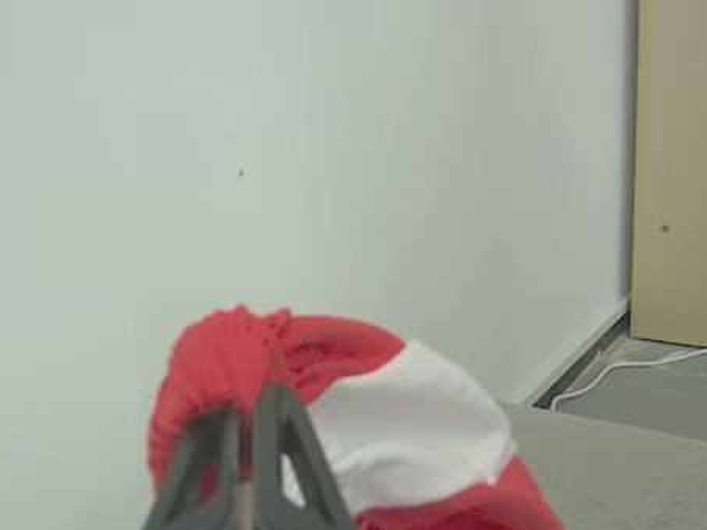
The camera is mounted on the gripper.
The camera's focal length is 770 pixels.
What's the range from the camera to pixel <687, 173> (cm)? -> Maybe 133.4 centimeters.
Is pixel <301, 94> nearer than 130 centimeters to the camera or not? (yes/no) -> Yes
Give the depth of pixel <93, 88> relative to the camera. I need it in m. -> Its depth is about 0.533 meters.
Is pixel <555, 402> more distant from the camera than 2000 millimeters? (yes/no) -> No
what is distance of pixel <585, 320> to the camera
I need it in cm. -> Somewhere near 131.0 centimeters.
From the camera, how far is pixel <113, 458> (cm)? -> 56.4 centimeters, roughly.
